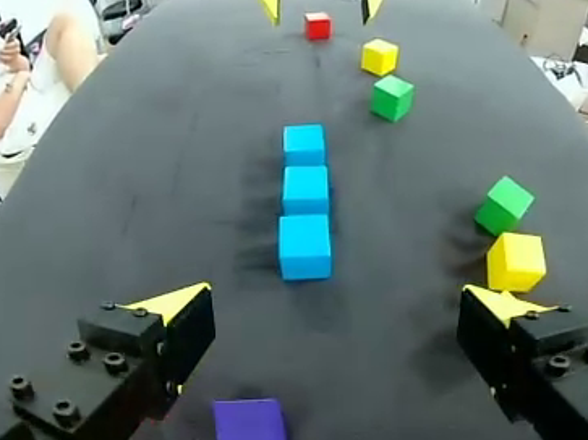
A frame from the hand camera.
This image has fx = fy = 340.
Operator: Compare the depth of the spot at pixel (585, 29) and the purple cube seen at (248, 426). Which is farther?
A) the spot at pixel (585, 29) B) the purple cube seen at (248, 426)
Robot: A
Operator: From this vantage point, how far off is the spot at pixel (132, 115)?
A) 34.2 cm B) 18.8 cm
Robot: A
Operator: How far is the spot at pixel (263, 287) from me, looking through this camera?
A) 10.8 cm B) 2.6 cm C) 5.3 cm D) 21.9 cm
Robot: D
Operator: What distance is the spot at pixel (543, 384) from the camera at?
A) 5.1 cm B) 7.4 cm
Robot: A
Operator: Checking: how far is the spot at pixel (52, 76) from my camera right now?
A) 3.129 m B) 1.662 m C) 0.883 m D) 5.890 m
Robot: C
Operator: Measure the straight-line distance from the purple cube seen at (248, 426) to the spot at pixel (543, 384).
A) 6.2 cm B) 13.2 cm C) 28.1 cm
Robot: B
